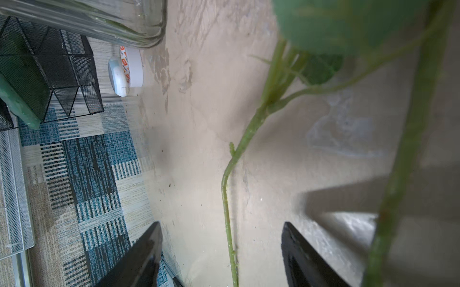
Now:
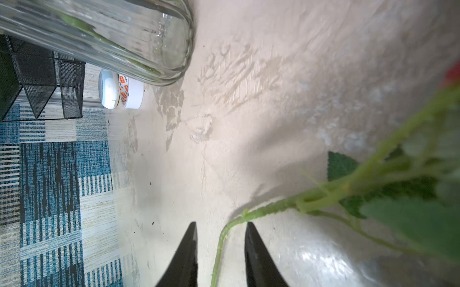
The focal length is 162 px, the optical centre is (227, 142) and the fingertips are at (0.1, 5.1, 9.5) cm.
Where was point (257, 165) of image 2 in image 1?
[226, 88]
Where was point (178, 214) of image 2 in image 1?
[183, 165]
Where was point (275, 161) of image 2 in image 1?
[237, 74]
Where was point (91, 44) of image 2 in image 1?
[86, 13]
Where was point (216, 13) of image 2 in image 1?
out of view
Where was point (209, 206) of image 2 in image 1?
[201, 146]
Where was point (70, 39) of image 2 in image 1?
[69, 11]
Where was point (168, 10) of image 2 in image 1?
out of view
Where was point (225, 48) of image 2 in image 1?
out of view
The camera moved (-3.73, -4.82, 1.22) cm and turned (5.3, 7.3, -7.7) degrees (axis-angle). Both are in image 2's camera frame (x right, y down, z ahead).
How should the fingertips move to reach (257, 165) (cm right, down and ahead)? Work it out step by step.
In image 1: (226, 88)
Lens distortion: small
Without the rotation = (226, 88) rotated by (-5.3, -7.3, 7.7) degrees = (212, 103)
Disparity in y = 103 − 165 = -62 px
Pixels from centre = 103 − 142 = -39 px
Depth = (focal length × move down − pixels from centre × move ahead) ÷ disparity = (162 × (-4.82) − (-39) × 1.22) ÷ (-62) = (-780.84 − (-47.58)) ÷ (-62) = -733.26 ÷ (-62) = 11.8 cm
Right of the camera = (x − centre x) × depth ÷ focal length = (257 − 227) × 11.8 ÷ 162 = 2.2 cm
Down from the camera = (y − centre y) × depth ÷ focal length = (165 − 142) × 11.8 ÷ 162 = 1.7 cm
From the fingertips = (right, down, depth) − fingertips = (2.2, 1.7, 11.8) − (0.1, 5.1, 9.5) = (2.1, -3.4, 2.3) cm
Is that point where the fingertips would close? no
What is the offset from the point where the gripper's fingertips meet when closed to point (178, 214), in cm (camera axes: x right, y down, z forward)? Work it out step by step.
In image 1: (183, 165)
Lens distortion: small, but non-square pixels can throw off triangulation
Estimated depth ≈ 23.1 cm
Right of the camera ≈ -7.0 cm
Down from the camera ≈ 9.6 cm
From the fingertips = (right, down, depth) − fingertips = (-7.0, 9.6, 23.1) − (0.1, 5.1, 9.5) = (-7.1, 4.5, 13.6) cm
Is that point where the fingertips would close? no
